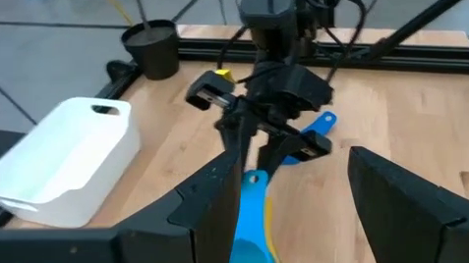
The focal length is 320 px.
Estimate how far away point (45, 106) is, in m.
2.200
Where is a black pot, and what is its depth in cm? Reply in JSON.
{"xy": [151, 49], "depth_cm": 65.0}
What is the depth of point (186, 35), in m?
0.844
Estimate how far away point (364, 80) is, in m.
0.637
